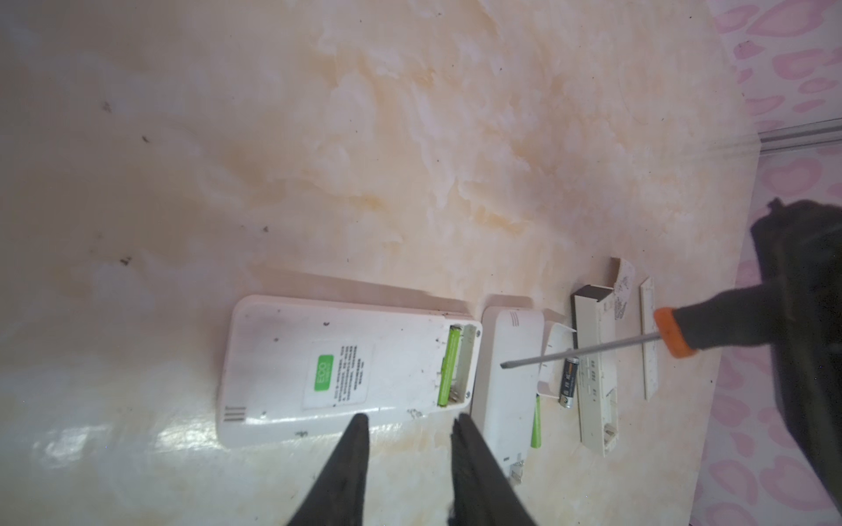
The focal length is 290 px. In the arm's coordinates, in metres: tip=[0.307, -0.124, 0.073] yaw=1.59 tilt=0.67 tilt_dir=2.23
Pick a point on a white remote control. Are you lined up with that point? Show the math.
White remote control: at (347, 368)
Going straight down, the gripper lands at: (348, 373)
Offset right in the image ≈ -0.001 m
Offset up in the image ≈ 0.002 m
Image right, in the arm's axes = (cos(yaw), sin(yaw)) = (cos(1.59), sin(1.59)) = (-0.019, 1.000)
Image up, in the arm's axes = (-sin(yaw), cos(yaw)) = (-1.000, -0.019)
Move = offset right · image right + offset up · image up = -0.001 · (-0.019, 1.000) + 0.002 · (-1.000, -0.019) = (-0.002, -0.001) m
Target = tip + move = (0.307, -0.124) + (-0.002, -0.001) = (0.305, -0.125) m
Distance to move = √((-0.002)² + (-0.001)²) = 0.002 m
Lined up (within 0.02 m)? 0.002 < 0.02, so yes
